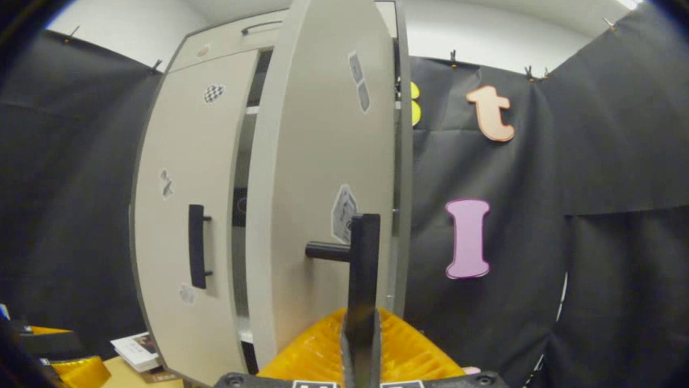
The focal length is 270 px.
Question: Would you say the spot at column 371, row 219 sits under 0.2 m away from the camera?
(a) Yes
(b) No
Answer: (a)

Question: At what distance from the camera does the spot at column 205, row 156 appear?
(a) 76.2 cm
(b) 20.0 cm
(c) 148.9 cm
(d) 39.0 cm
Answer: (d)

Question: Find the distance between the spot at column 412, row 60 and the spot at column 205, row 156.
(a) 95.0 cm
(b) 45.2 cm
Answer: (a)

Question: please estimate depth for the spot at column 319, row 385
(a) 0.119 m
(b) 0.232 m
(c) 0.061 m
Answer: (c)

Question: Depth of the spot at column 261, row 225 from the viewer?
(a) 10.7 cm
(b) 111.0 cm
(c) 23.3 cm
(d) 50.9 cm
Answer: (a)

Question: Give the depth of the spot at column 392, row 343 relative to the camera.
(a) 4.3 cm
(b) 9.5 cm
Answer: (b)

